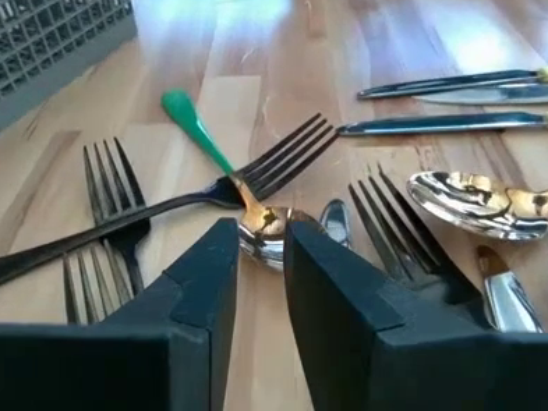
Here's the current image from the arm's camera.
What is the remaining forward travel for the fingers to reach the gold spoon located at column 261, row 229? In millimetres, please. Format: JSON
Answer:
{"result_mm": 72}
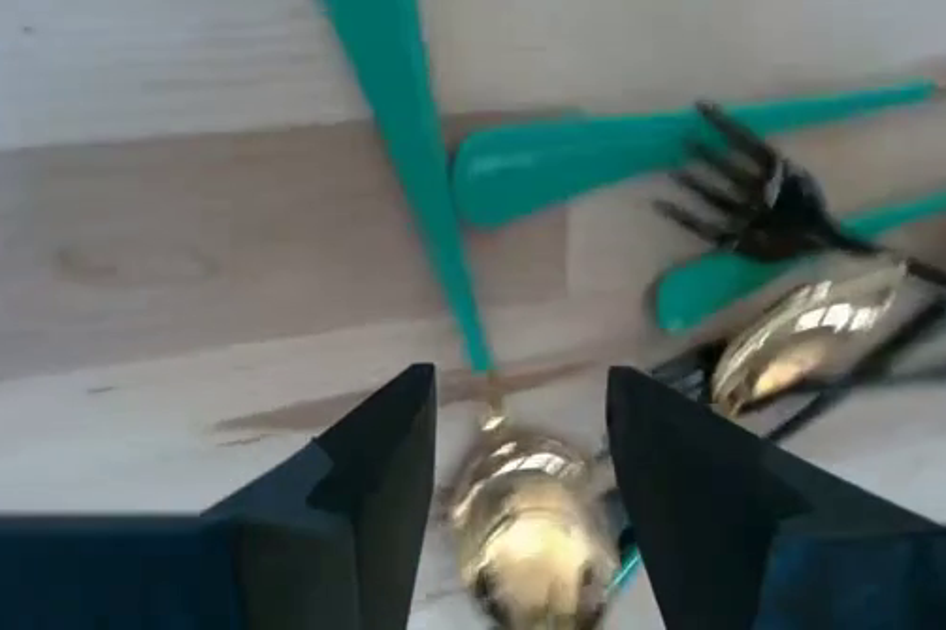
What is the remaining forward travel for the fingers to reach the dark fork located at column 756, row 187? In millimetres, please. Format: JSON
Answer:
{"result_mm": 43}
